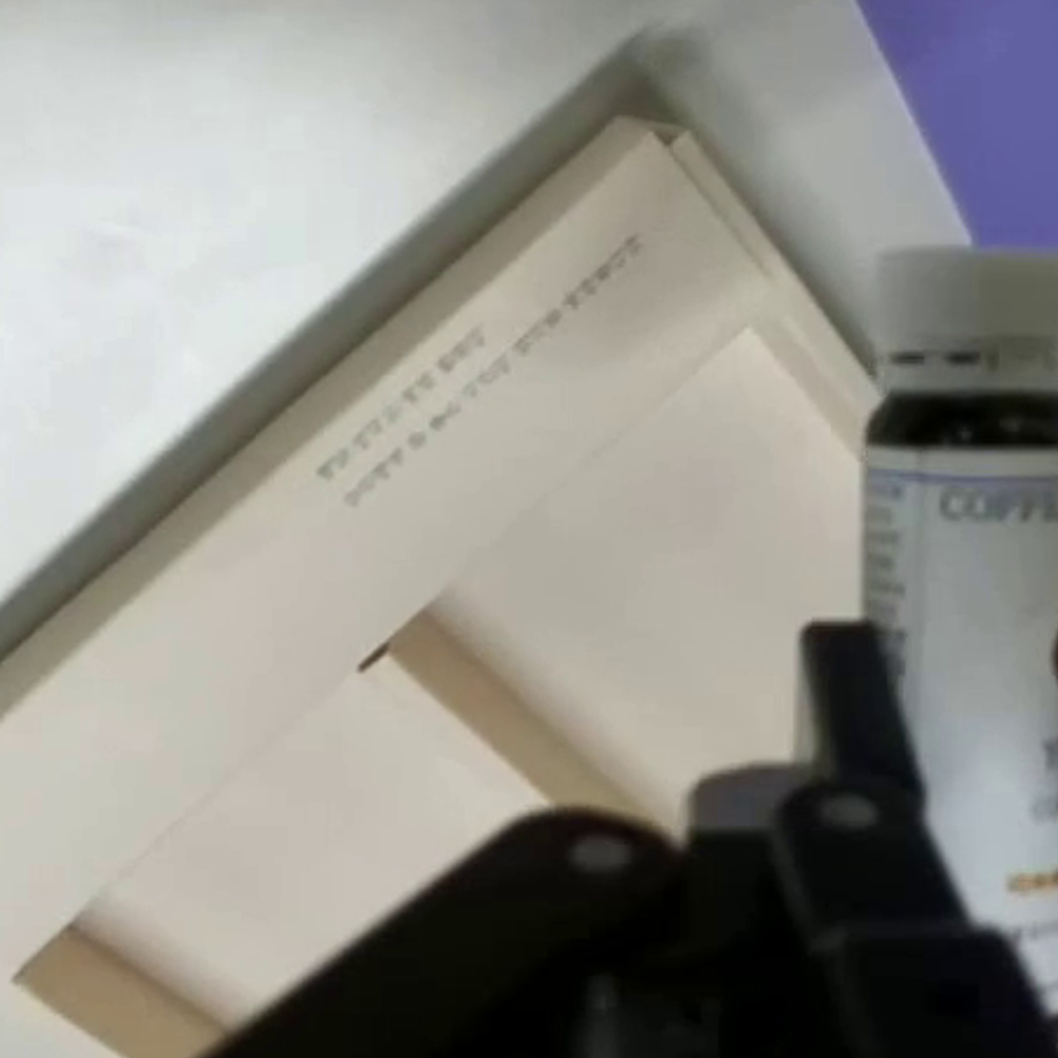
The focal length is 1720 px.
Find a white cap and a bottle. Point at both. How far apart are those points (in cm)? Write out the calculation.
White cap: at (988, 313), depth ≈ 16.2 cm
Bottle: at (977, 564), depth ≈ 15.9 cm
Offset in the image plane ≈ 2.4 cm
Depth offset = 16.2 - 15.9 = 0.3 cm
Total distance = sqrt(offset in the image plane^2 + depth offset^2) = sqrt(2.4^2 + 0.3^2) = 2.4 cm
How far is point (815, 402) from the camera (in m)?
0.315
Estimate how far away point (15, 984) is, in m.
0.295
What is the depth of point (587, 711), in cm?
33.4
